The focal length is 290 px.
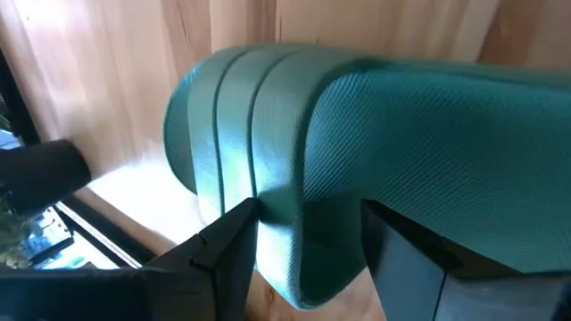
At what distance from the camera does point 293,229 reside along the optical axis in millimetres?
93

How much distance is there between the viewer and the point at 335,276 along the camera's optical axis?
0.421 feet

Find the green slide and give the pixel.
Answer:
(303, 259)

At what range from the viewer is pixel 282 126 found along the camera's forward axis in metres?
0.086

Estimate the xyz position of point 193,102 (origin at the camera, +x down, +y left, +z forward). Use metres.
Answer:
(-0.026, 0.040, 0.121)

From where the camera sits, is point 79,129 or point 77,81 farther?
point 79,129

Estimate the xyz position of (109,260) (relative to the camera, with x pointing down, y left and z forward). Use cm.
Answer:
(13.7, 25.0, 40.1)

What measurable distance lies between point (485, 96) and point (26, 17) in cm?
37.1

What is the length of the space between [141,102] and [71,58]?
0.312 ft

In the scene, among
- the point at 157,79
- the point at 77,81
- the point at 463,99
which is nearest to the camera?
the point at 463,99

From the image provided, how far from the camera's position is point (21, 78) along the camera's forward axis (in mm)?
333

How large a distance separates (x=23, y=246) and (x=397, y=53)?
12.23 inches

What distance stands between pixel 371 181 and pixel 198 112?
7.8cm

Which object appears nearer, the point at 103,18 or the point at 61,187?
the point at 103,18

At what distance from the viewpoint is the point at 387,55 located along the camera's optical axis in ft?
0.376

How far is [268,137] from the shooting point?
3.57 inches

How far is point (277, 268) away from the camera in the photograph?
104mm

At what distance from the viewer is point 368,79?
10.8cm
